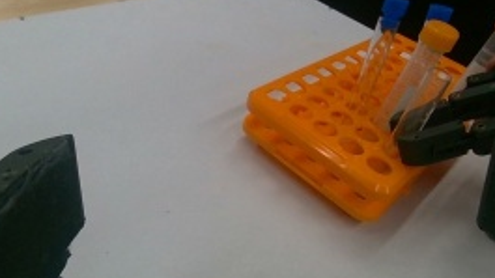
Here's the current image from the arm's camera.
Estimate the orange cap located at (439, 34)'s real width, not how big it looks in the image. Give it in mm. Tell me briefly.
The orange cap located at (439, 34): about 21mm.
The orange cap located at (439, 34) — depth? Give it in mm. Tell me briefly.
The orange cap located at (439, 34) sits about 244mm away.
